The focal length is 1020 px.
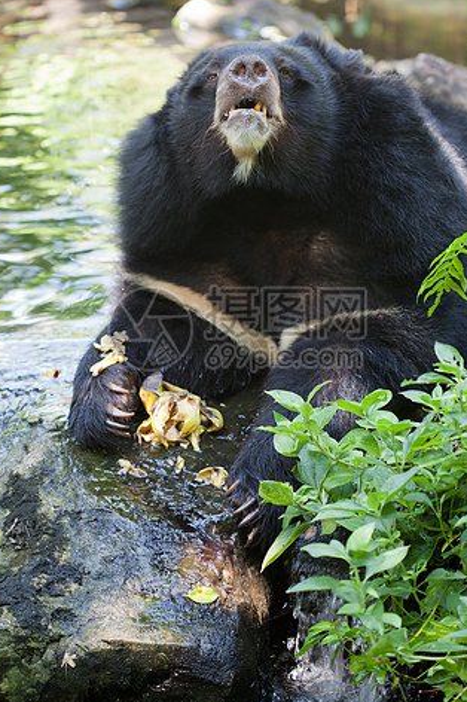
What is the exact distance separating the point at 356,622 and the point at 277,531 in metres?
0.34

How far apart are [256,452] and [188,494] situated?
0.83 feet

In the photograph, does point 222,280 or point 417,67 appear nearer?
point 222,280

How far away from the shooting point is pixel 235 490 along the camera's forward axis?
3086 mm

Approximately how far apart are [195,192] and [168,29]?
6.28m

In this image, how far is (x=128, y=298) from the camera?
3.76 m

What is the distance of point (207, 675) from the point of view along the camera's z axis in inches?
107

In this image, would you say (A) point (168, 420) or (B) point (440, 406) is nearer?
(B) point (440, 406)

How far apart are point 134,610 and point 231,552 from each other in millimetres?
347

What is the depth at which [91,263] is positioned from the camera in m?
5.06

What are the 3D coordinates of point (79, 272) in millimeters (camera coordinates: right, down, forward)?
(-749, -380, 4953)

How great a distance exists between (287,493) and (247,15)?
7.18m

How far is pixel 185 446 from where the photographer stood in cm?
337

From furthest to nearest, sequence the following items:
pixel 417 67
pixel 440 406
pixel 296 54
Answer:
pixel 417 67 > pixel 296 54 > pixel 440 406

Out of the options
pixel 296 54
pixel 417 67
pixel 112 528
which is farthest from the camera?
pixel 417 67

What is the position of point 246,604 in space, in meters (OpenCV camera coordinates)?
(0.04, 0.71, 2.88)

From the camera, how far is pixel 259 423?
129 inches

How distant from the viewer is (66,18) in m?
9.82

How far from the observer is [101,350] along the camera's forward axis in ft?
11.7

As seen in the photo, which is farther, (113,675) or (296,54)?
(296,54)

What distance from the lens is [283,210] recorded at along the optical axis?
355 cm

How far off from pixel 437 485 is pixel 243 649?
0.80 m

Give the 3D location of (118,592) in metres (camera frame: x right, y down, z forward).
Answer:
(-0.32, 0.67, 2.83)
